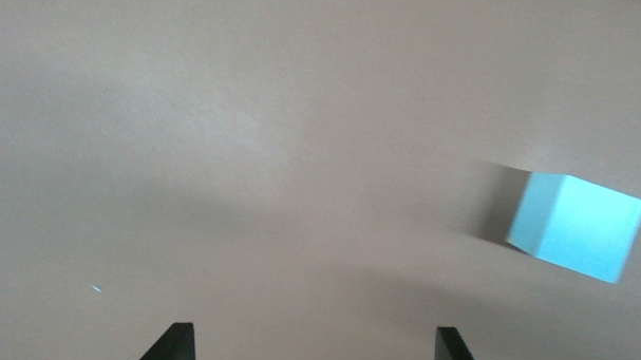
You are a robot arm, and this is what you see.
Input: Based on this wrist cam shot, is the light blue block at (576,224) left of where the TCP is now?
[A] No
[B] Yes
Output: [A]
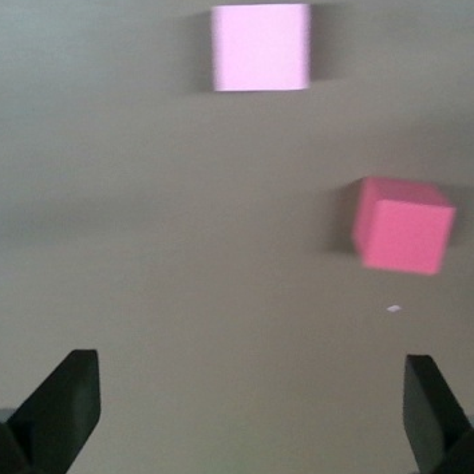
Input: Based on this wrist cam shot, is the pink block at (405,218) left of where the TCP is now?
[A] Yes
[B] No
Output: [B]
